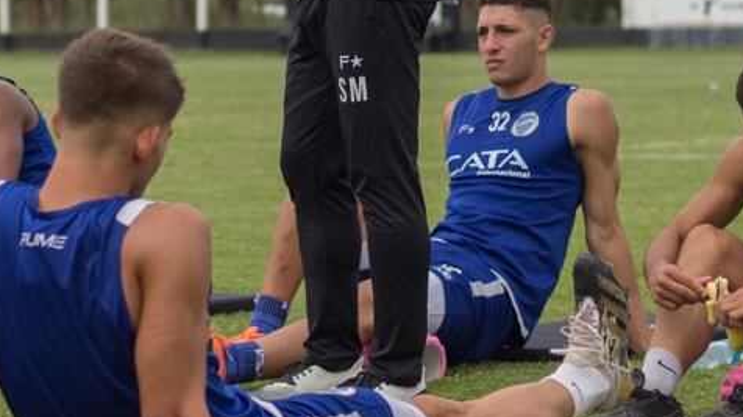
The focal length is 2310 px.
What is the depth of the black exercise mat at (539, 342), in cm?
842.2
